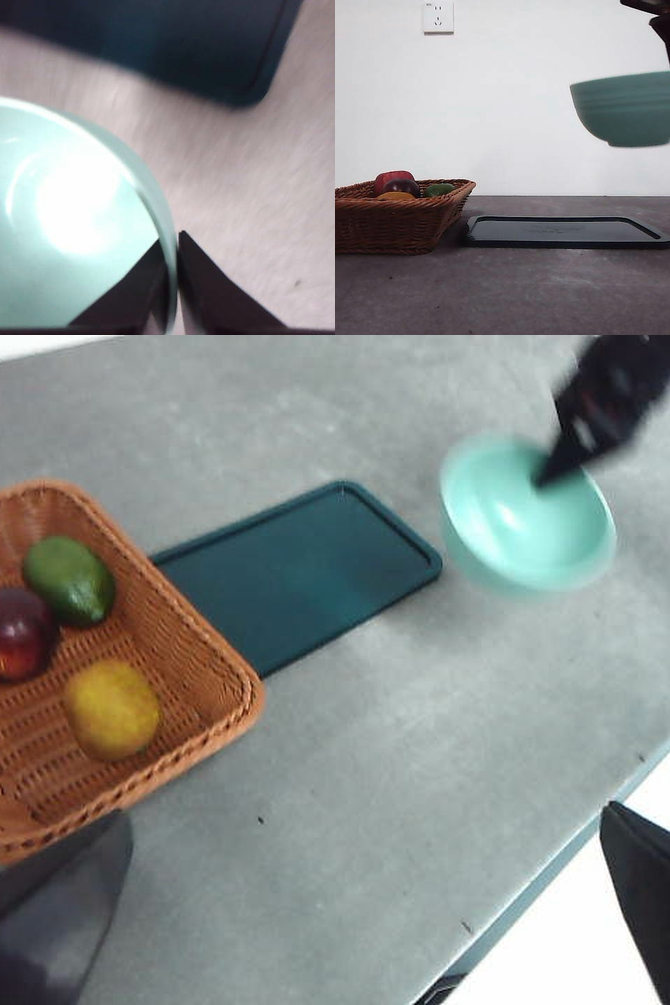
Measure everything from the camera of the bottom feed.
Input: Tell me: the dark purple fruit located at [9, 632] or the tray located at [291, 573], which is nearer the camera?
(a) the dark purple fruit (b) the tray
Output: (a) the dark purple fruit
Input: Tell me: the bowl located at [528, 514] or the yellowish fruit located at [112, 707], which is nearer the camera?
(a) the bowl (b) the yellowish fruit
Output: (b) the yellowish fruit
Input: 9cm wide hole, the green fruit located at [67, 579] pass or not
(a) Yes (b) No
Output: (a) Yes
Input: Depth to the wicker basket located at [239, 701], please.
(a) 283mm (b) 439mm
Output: (b) 439mm
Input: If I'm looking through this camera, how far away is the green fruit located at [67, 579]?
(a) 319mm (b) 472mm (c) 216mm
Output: (b) 472mm
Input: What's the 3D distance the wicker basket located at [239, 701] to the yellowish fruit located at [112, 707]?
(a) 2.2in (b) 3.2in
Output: (b) 3.2in
